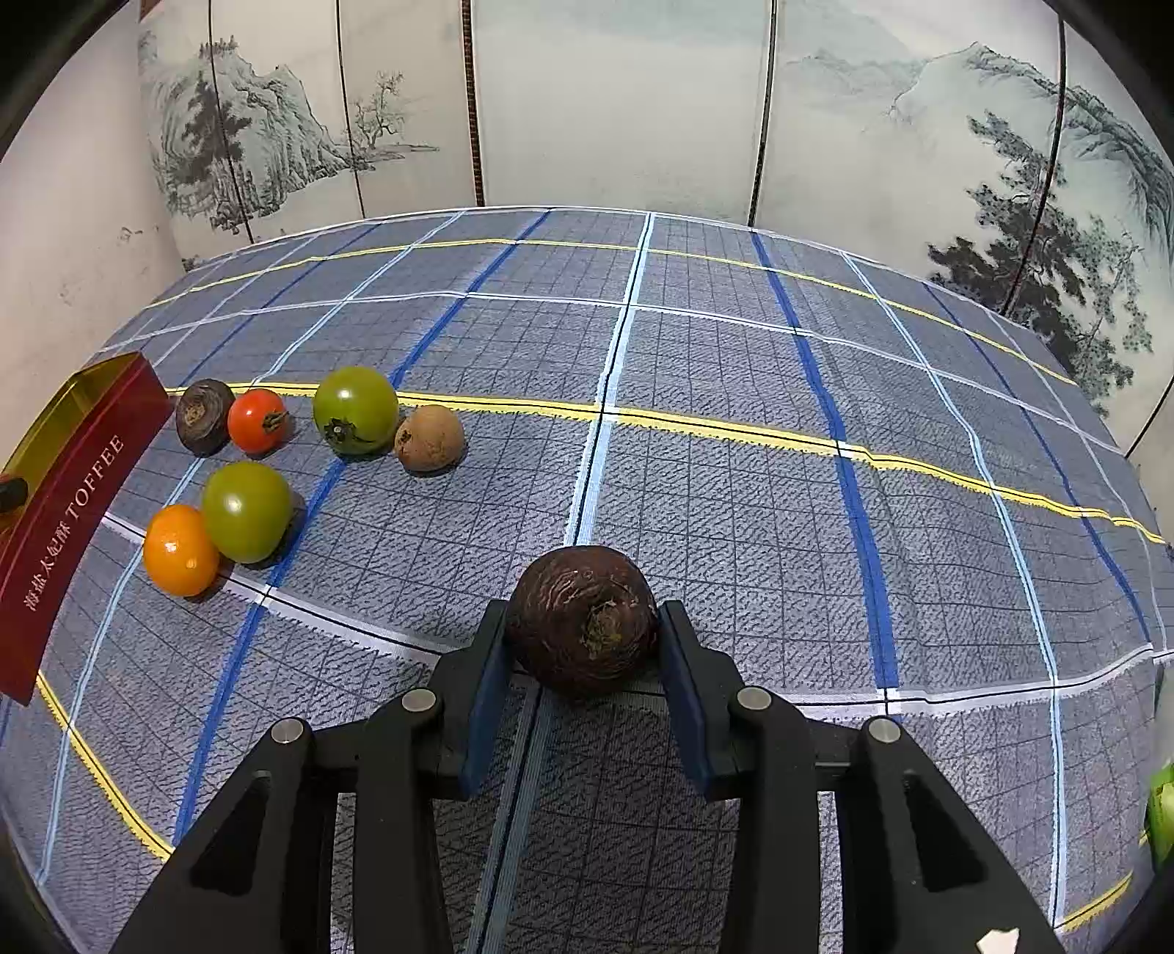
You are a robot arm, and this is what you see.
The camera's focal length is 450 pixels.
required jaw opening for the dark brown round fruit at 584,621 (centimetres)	3.9
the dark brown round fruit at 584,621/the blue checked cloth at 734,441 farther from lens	blue checked cloth
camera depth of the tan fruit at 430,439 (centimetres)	15.3
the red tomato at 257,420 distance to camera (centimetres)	16.2
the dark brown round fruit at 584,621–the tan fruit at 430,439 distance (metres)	0.089
